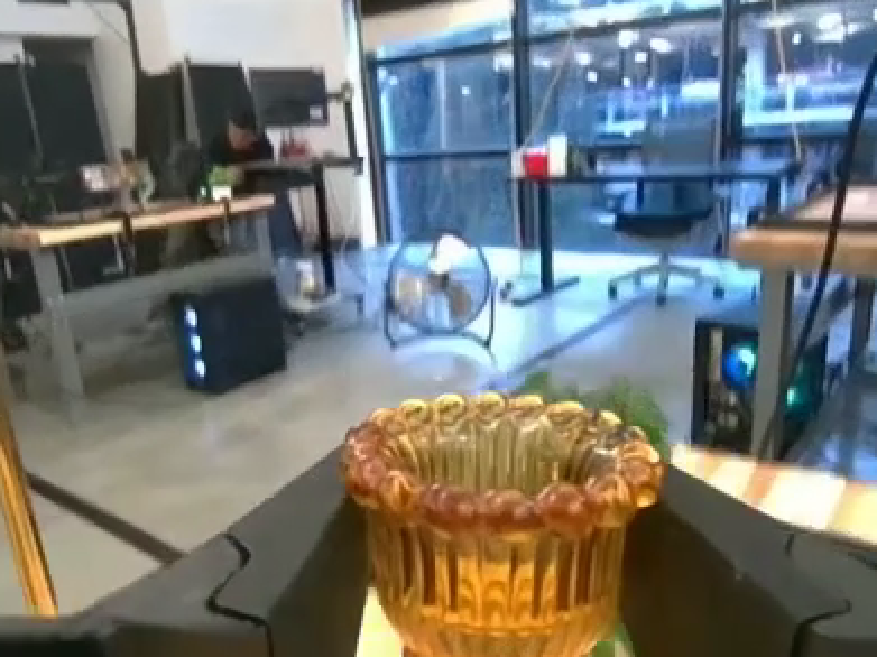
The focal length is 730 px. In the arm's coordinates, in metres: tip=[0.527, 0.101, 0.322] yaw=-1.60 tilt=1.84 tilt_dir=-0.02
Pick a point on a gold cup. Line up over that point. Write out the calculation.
Gold cup: pixel (499, 516)
Spot straight below the gripper: (489, 480)
Gap right in the picture ~ -0.001 m
Gap up in the picture ~ -0.026 m
Picture right, in the arm's axes = (cos(yaw), sin(yaw)) = (cos(-1.60), sin(-1.60)) = (-0.029, -1.000)
Picture up, in the arm's axes = (-sin(yaw), cos(yaw)) = (1.000, -0.029)
Move = gap right * picture right + gap up * picture up = -0.001 * (-0.029, -1.000) + (-0.026) * (1.000, -0.029) = (-0.026, 0.002) m
New position = tip + move = (0.527, 0.101) + (-0.026, 0.002) = (0.501, 0.103) m
Distance to move = sqrt((-0.026)**2 + 0.002**2) = 0.026 m
Lined up before moving (within 0.02 m)? 0.026 >= 0.02, so no
